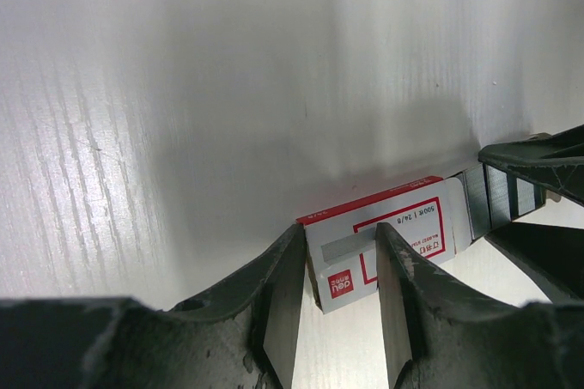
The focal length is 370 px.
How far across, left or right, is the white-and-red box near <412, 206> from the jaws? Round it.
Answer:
3 centimeters right
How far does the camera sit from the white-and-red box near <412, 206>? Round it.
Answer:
16 centimeters
